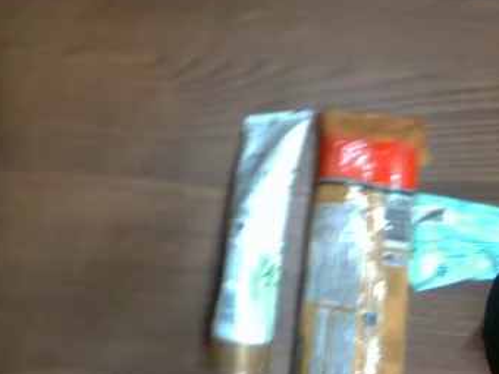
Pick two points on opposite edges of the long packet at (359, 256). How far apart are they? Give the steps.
Physical size ≈ 8.0 cm
Endpoints: (308, 251), (408, 261)
Apparent size = sqrt((408 - 308)^2 + (261 - 251)^2) = 100 px
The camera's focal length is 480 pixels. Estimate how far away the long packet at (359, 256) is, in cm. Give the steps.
Depth = focal length * physical size / apparent size = 480 * 8.0 / 100 = 38.4 cm
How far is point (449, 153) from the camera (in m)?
0.44
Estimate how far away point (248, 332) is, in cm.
35.7
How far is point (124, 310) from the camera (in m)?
0.40
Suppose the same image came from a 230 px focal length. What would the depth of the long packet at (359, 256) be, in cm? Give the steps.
Depth = focal length * physical size / apparent size = 230 * 8.0 / 100 = 18.4 cm
